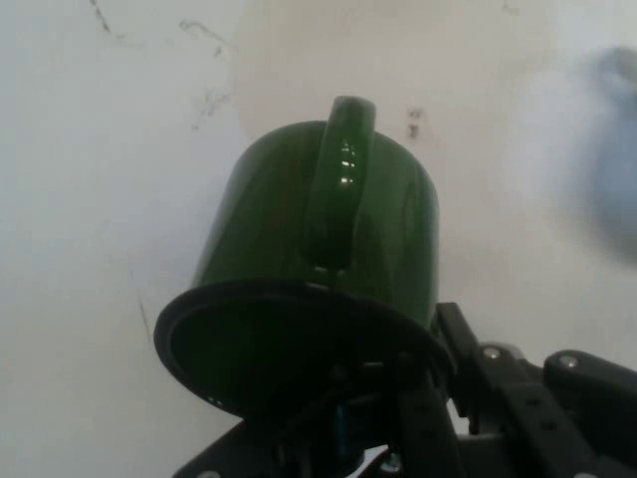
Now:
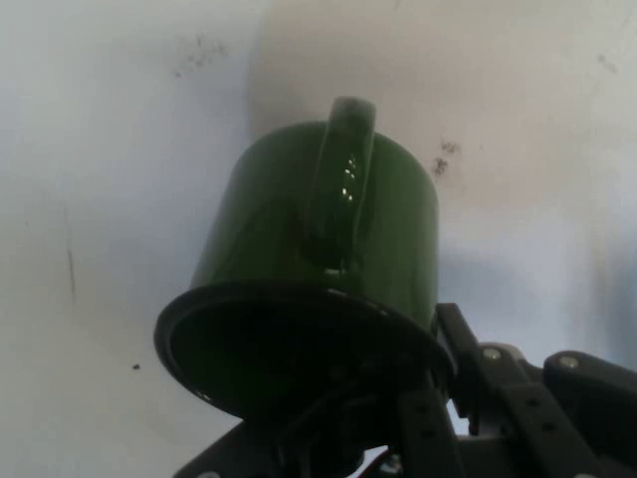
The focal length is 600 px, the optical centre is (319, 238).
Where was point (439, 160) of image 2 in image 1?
[411, 126]
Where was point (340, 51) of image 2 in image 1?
[312, 68]
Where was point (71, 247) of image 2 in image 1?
[141, 297]
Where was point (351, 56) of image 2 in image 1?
[321, 69]
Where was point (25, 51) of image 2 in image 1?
[80, 148]
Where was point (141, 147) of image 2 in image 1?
[181, 194]
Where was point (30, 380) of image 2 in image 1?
[128, 434]
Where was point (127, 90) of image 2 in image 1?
[161, 152]
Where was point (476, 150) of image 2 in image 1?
[436, 108]
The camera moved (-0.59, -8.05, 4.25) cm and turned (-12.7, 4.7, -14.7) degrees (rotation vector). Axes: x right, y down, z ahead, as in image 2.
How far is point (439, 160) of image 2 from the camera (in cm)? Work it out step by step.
Same point in image 1: (411, 126)
Lens distortion: small
Without the rotation = (411, 126) rotated by (12.7, -4.7, 14.7) degrees = (410, 7)
Shift in y = 7 - 160 = -153 px
Pixels from centre = 7 - 238 = -231 px
Depth = (focal length · move down - pixels from centre · move ahead) / shift = (600 · (-8.05) - (-231) · 4.25) / (-153) = (-4830 - (-981.75)) / (-153) = -3848.25 / (-153) = 25.2 cm
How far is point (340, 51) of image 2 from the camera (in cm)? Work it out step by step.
Same point in image 1: (312, 68)
Lens distortion: small
Without the rotation = (312, 68) rotated by (12.7, -4.7, 14.7) degrees = (326, -89)
Shift in y = -89 - 51 = -140 px
Pixels from centre = -89 - 238 = -327 px
Depth = (focal length · move down - pixels from centre · move ahead) / shift = (600 · (-8.05) - (-327) · 4.25) / (-140) = (-4830 - (-1389.75)) / (-140) = -3440.25 / (-140) = 24.6 cm
